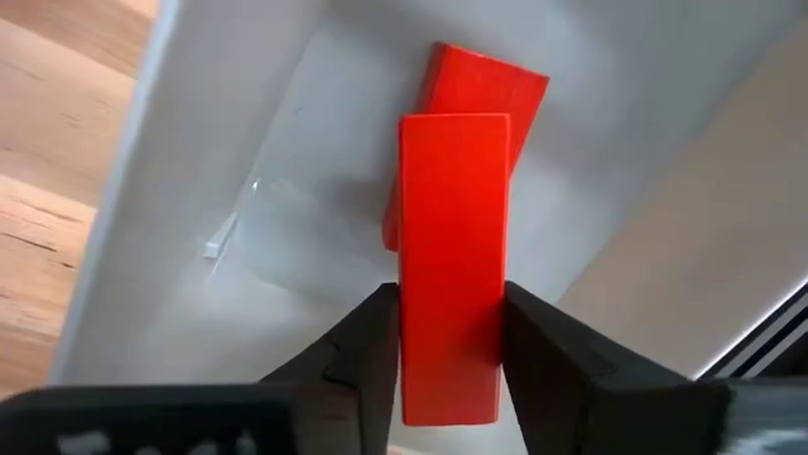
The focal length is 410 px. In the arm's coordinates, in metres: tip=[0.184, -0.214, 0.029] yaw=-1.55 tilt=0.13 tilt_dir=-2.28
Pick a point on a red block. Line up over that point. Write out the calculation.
Red block: pixel (456, 253)
Where the gripper would land: (450, 297)
Offset right in the picture ≈ -0.002 m
Offset up in the picture ≈ 0.019 m
Picture right, in the arm's axes = (cos(yaw), sin(yaw)) = (cos(-1.55), sin(-1.55)) = (0.021, -1.000)
Picture up, in the arm's axes = (-sin(yaw), cos(yaw)) = (1.000, 0.021)
Move = offset right × picture right + offset up × picture up = -0.002 × (0.021, -1.000) + 0.019 × (1.000, 0.021) = (0.019, 0.002) m
New position = tip + move = (0.184, -0.214) + (0.019, 0.002) = (0.203, -0.212) m
Distance to move = √(0.019² + 0.002²) = 0.019 m
Lined up to begin with (within 0.02 m)? 0.019 < 0.02, so yes
